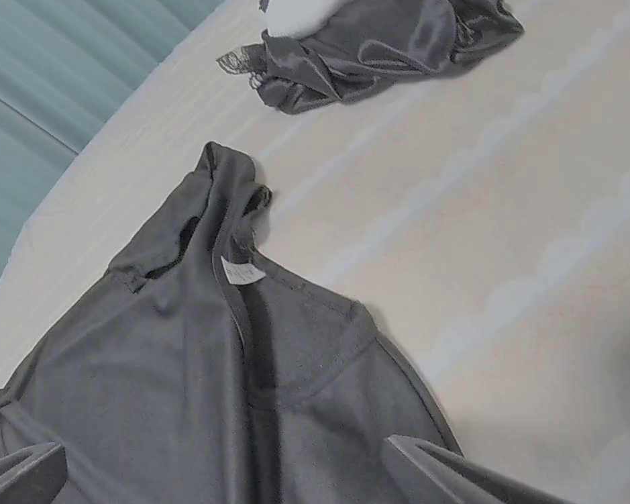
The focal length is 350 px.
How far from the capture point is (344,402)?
0.154 meters

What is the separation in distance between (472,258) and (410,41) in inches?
6.55

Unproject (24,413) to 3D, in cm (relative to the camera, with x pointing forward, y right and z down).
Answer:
(30.7, -35.5, 20.7)

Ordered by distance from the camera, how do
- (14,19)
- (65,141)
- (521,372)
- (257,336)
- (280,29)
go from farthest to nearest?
(65,141) → (14,19) → (280,29) → (257,336) → (521,372)

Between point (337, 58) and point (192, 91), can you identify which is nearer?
point (337, 58)

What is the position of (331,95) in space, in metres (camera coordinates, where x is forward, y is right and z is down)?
(0.285, 0.018, -0.130)

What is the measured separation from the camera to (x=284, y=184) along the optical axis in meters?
0.273

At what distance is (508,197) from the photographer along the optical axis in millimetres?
172

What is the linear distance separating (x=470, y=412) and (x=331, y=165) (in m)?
0.183

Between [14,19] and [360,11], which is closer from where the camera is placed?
[360,11]

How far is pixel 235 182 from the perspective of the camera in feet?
0.924

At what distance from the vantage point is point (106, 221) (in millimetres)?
474

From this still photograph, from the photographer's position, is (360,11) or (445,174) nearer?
(445,174)

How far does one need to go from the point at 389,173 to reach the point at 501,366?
131mm

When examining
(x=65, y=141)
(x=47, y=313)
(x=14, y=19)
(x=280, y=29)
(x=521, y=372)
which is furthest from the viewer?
(x=65, y=141)

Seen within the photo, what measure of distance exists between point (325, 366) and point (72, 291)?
41.8 cm

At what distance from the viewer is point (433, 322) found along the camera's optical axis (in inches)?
6.29

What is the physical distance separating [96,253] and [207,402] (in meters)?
0.358

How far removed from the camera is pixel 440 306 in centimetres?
16.2

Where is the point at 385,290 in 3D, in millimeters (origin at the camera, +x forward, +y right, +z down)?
(181, 36, 19)

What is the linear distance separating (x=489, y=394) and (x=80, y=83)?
1.721m

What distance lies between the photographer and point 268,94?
0.327 m

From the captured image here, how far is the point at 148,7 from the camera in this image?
1.144m
